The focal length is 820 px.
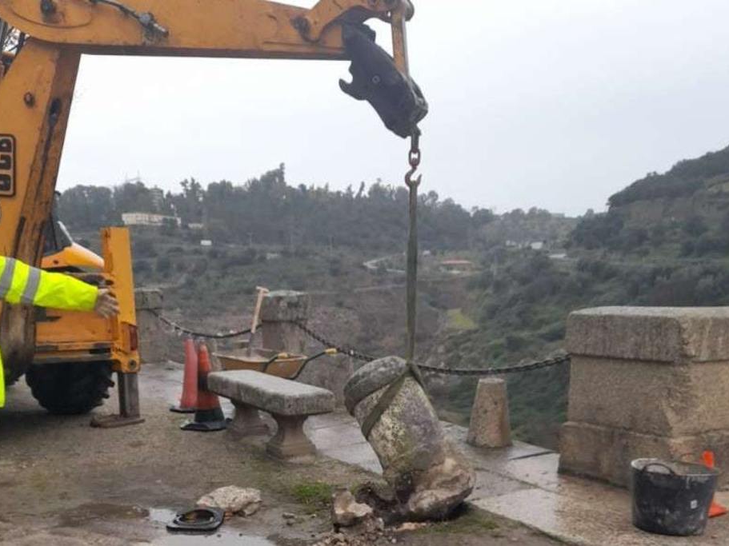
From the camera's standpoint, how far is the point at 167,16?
602 centimetres

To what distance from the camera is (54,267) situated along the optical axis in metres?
7.54

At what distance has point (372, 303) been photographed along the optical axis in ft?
158

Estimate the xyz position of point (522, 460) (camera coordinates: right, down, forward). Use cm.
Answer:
(121, 143, 625)

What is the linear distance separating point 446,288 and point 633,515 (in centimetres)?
5210

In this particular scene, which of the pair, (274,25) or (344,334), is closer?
(274,25)

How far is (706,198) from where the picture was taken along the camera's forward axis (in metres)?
52.0

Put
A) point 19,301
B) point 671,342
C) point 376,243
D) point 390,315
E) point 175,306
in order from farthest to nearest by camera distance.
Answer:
point 376,243 → point 390,315 → point 175,306 → point 671,342 → point 19,301

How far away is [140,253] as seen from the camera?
152ft

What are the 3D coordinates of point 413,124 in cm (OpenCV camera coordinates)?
(31, -94, 518)

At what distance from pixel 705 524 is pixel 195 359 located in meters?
5.10

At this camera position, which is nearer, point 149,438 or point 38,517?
point 38,517

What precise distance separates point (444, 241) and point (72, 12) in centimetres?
6284

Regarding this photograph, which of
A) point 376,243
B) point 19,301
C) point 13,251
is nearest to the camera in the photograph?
point 19,301

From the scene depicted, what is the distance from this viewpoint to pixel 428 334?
47.2 meters

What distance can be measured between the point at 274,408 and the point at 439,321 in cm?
4444

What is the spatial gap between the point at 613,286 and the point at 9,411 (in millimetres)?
38552

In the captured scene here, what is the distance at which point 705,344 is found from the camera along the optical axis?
5147 millimetres

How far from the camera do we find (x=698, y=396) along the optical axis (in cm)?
519

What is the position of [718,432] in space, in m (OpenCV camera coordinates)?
(2.31, 1.04, 5.35)

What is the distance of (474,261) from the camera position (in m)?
64.2

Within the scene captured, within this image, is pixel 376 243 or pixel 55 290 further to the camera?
pixel 376 243

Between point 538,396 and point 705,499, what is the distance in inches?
816
